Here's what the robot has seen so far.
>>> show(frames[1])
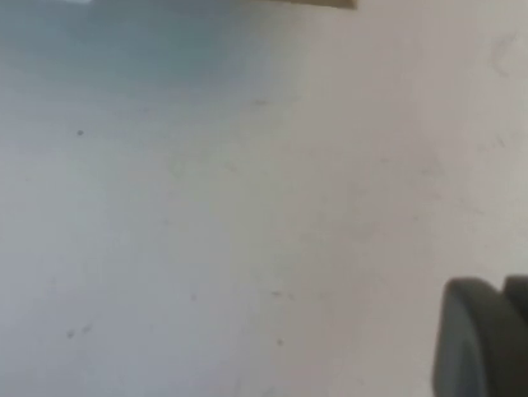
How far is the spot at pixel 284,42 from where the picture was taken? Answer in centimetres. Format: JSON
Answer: {"result_cm": 43}
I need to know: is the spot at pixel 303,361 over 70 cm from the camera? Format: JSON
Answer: {"result": false}
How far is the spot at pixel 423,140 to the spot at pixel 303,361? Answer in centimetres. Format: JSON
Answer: {"result_cm": 12}
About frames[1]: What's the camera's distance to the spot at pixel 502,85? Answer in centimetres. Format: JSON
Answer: {"result_cm": 39}
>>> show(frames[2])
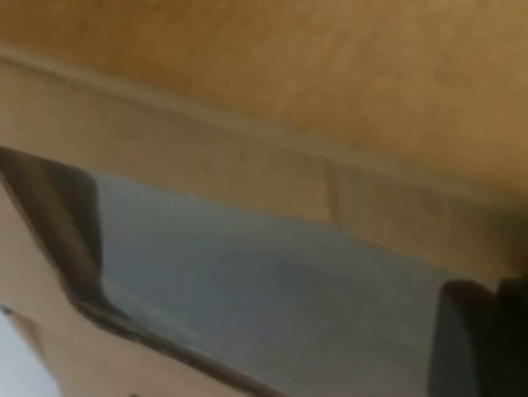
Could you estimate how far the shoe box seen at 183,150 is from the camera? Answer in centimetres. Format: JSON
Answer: {"result_cm": 13}
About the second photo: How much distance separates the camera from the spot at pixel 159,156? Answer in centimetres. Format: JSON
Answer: {"result_cm": 14}
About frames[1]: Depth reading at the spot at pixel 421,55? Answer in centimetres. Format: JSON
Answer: {"result_cm": 40}
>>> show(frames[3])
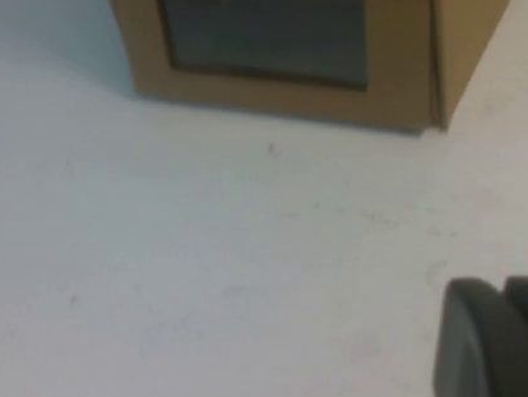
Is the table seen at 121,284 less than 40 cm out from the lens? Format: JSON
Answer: {"result": false}
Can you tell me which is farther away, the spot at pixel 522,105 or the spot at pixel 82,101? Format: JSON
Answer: {"result": "spot at pixel 82,101"}
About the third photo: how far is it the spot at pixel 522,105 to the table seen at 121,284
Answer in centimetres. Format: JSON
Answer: {"result_cm": 32}
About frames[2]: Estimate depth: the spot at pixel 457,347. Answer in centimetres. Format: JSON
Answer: {"result_cm": 11}
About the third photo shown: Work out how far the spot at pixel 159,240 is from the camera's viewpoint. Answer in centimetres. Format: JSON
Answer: {"result_cm": 56}
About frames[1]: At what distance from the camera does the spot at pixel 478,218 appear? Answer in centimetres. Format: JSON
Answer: {"result_cm": 37}
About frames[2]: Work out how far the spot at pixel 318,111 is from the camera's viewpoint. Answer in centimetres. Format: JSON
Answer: {"result_cm": 12}
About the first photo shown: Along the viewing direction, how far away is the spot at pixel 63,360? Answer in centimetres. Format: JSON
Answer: {"result_cm": 42}
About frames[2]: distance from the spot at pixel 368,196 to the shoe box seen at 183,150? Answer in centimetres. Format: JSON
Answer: {"result_cm": 3}
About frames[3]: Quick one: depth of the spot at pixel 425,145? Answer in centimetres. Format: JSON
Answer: {"result_cm": 57}
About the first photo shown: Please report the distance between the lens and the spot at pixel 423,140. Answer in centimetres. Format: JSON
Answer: {"result_cm": 39}
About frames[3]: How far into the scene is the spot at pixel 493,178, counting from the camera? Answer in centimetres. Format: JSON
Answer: {"result_cm": 53}
